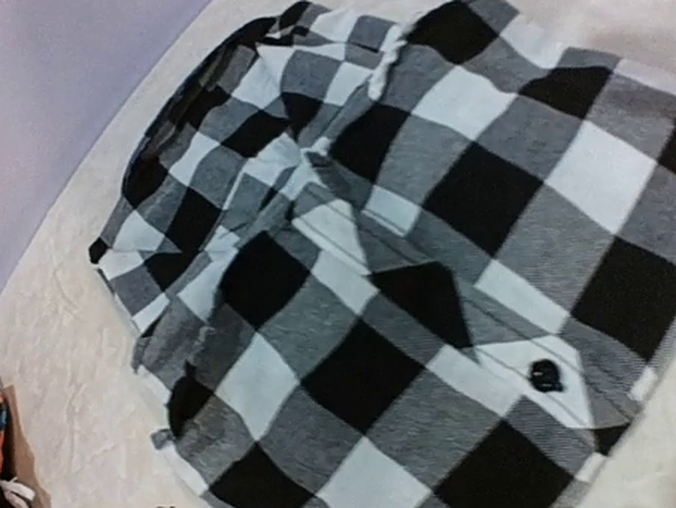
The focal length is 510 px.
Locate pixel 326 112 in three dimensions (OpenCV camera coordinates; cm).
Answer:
(-0.8, -8.8, 31.0)

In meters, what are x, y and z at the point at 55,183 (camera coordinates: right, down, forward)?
(-0.306, -0.079, 0.492)

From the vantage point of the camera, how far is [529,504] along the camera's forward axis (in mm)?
167

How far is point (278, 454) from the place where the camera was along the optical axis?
221 mm

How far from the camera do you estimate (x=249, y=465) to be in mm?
227

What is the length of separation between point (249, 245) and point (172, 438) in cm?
10.5

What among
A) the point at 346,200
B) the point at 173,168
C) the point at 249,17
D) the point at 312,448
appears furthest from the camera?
the point at 249,17

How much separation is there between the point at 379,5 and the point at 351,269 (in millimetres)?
238

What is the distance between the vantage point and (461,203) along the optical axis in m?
0.212

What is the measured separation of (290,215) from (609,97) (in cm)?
16.6

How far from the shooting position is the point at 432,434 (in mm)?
193

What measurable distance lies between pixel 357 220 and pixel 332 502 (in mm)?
126

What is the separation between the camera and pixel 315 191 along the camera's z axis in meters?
0.245

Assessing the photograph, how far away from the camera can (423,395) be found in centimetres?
19.9

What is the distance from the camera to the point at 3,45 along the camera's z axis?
15.35 inches

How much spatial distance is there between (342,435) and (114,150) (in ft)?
1.234

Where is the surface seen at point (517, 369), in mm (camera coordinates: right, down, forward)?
(69, 44, 184)

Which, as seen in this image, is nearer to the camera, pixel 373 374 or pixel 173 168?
pixel 373 374

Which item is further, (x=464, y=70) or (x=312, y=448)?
(x=464, y=70)

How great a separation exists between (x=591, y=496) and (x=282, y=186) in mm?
233

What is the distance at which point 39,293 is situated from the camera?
43.1 centimetres

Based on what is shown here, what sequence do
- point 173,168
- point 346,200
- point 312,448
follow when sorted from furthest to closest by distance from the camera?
point 173,168
point 346,200
point 312,448

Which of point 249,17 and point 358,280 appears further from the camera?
point 249,17
